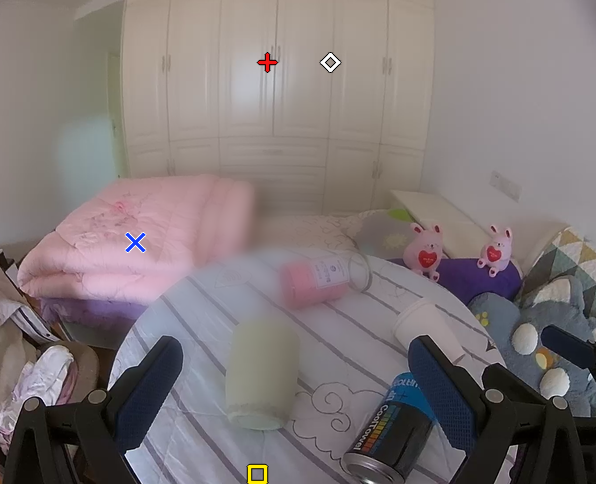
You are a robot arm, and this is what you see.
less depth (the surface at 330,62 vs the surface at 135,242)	The surface at 135,242.
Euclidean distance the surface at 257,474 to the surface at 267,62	2.02 m.
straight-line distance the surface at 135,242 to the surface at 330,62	1.67 m.
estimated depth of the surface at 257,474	0.18 m.
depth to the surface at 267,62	1.58 m.
